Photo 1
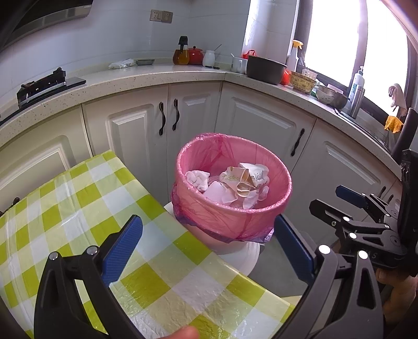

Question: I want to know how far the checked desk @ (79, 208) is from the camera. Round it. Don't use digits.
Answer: Twenty-five centimetres

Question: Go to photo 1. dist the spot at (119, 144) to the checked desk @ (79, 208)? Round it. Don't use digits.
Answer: Twenty-seven centimetres

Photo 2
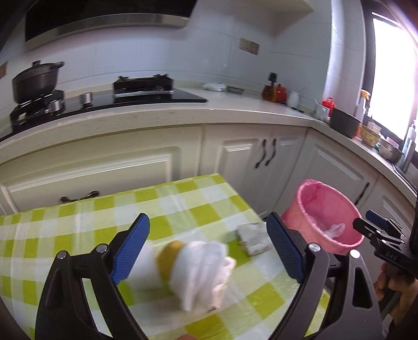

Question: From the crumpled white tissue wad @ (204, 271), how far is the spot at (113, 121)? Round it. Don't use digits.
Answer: Thirty-one centimetres

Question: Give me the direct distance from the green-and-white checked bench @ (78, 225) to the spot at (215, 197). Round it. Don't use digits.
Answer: Thirty-five centimetres

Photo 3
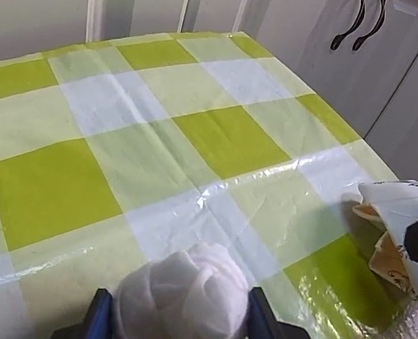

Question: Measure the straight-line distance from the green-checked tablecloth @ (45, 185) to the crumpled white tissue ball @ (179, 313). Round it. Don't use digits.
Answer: Ten centimetres

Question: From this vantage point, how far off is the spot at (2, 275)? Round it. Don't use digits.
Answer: Twelve centimetres

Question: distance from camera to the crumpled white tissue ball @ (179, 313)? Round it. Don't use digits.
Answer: Ten centimetres

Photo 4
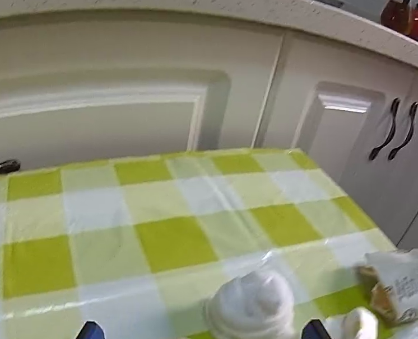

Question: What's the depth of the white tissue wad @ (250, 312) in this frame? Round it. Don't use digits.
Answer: Nineteen centimetres

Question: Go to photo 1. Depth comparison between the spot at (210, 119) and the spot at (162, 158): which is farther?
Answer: The spot at (210, 119)

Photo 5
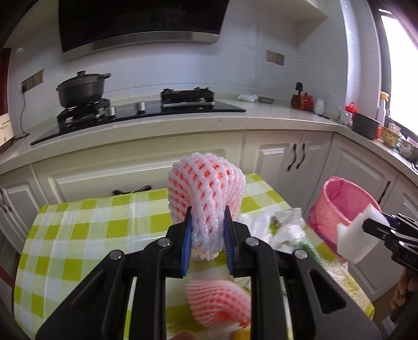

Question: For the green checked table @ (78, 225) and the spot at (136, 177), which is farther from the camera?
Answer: The spot at (136, 177)

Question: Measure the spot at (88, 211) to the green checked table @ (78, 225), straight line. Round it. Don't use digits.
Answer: Six centimetres

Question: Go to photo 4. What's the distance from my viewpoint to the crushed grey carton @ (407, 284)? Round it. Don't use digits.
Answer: Twenty-three centimetres

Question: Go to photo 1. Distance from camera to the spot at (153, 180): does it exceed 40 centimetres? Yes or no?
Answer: Yes

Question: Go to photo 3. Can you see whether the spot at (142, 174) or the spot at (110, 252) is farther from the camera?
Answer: The spot at (142, 174)

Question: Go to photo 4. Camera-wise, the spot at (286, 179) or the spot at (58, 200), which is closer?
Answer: The spot at (58, 200)

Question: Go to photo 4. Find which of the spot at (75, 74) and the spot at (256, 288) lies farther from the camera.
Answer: The spot at (75, 74)

